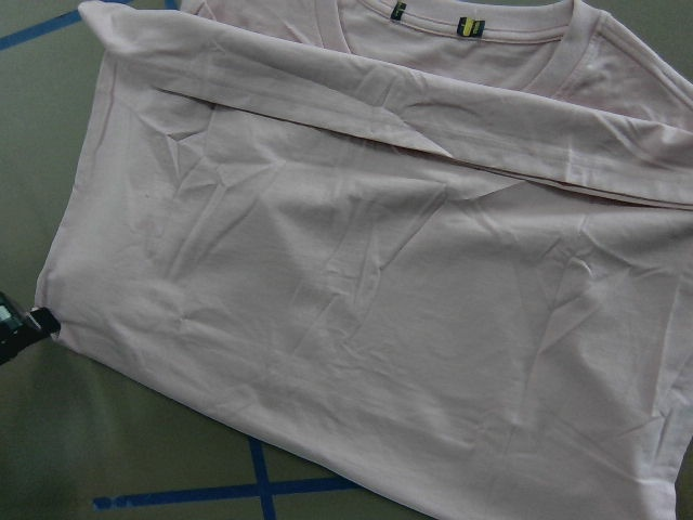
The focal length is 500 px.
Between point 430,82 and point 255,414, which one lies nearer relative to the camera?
point 430,82

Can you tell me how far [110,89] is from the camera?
0.39 m

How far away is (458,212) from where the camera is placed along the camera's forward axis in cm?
33.9

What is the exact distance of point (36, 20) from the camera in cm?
40.7

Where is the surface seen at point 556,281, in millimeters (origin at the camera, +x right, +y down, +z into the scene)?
(136, 15, 327)

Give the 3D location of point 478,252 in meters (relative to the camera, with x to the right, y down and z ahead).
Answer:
(0.088, -0.004, 0.337)

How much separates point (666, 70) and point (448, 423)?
10.40 inches

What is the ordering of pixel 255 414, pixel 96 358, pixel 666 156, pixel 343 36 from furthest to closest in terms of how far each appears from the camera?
pixel 96 358 → pixel 255 414 → pixel 343 36 → pixel 666 156

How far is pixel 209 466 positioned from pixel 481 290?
0.25m

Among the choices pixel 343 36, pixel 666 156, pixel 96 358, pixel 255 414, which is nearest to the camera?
pixel 666 156

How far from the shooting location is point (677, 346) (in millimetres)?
312

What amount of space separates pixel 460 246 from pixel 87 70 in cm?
32.3

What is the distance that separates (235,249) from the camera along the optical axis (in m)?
0.38

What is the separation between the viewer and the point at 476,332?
34.0 cm

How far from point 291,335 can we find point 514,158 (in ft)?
0.65

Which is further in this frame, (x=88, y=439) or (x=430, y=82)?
(x=88, y=439)

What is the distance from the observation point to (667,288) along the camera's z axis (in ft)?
1.02

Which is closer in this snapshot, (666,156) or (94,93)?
(666,156)

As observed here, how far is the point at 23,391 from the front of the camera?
428 millimetres

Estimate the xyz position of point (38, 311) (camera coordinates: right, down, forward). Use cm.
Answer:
(-23.4, 4.0, 37.7)

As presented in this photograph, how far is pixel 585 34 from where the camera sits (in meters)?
0.32

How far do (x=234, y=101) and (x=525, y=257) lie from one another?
0.774ft

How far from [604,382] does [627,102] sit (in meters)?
0.18
